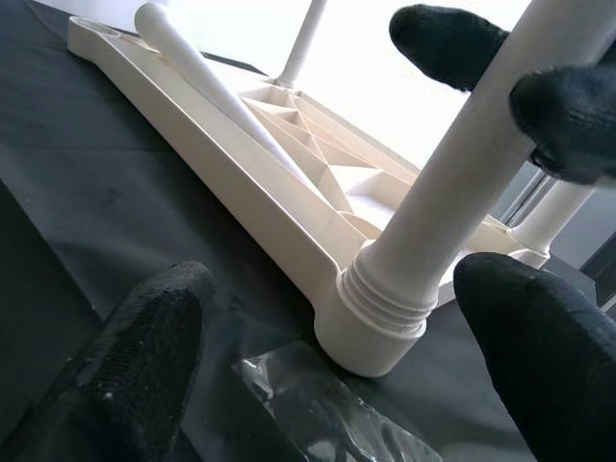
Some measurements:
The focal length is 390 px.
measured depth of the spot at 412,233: 204 mm
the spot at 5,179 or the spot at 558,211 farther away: the spot at 558,211
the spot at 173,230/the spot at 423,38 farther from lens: the spot at 173,230
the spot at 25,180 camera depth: 242 mm
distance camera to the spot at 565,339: 64 mm
